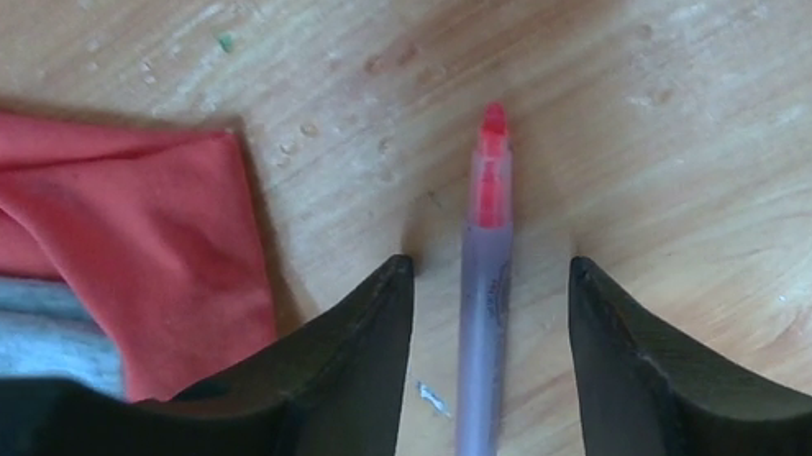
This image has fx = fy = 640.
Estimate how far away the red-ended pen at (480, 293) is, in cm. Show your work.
True span ≈ 1.1 cm
Endpoints: (461, 292), (509, 295)
Span in pixels = √((509 − 461)² + (295 − 292)²) = 48 px
Distance = focal length × true span / span in pixels = 640 × 1.1 / 48 = 14.7 cm
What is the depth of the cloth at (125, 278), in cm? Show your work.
True span ≈ 5.4 cm
Endpoints: (125, 128), (125, 386)
Span in pixels = 386 − 128 = 258 px
Distance = focal length × true span / span in pixels = 640 × 5.4 / 258 = 13.4 cm
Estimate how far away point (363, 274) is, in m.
0.15
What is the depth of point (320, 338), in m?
0.10
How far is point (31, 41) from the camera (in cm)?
13.0
